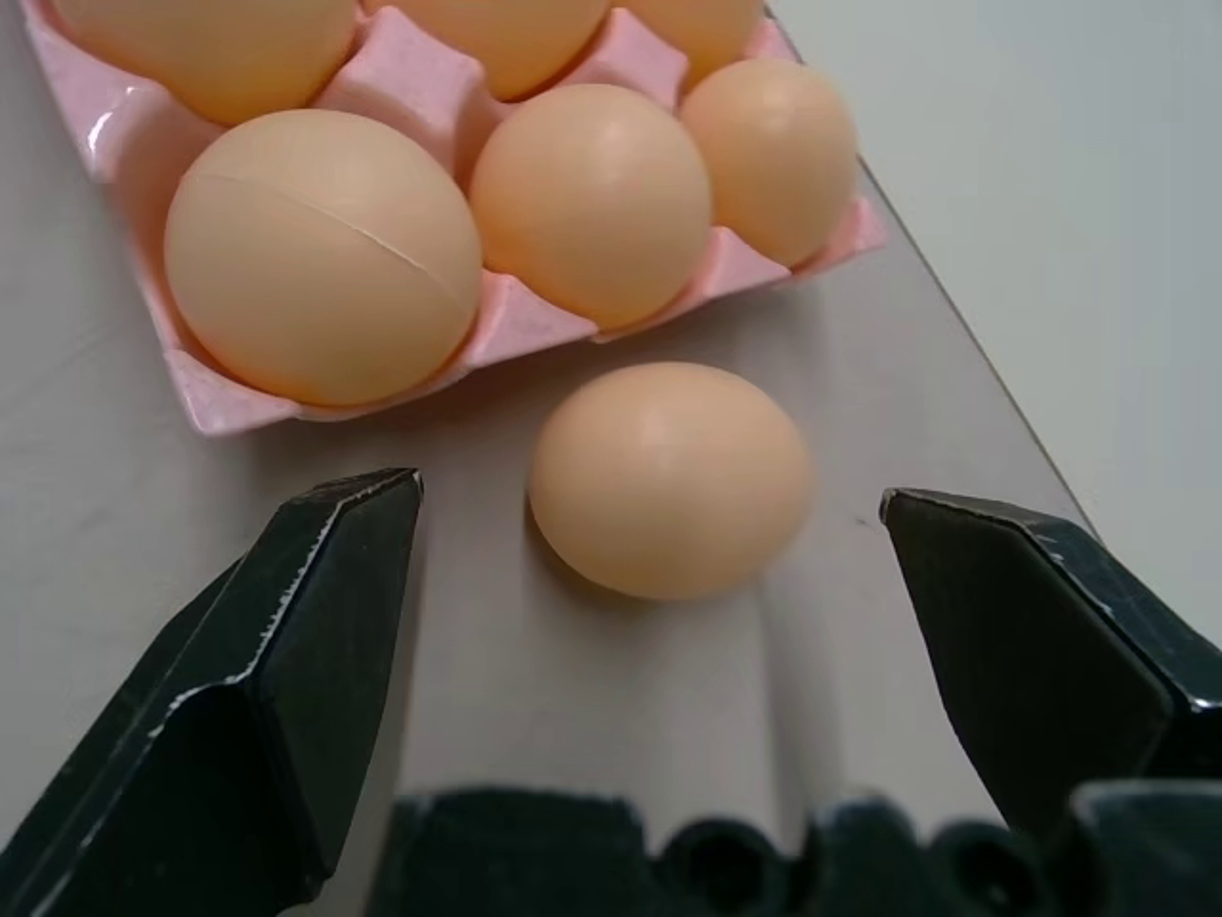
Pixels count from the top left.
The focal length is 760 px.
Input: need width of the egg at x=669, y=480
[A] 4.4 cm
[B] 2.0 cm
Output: [A] 4.4 cm
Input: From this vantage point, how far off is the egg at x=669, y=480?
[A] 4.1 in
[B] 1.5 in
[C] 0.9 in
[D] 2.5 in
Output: [A] 4.1 in
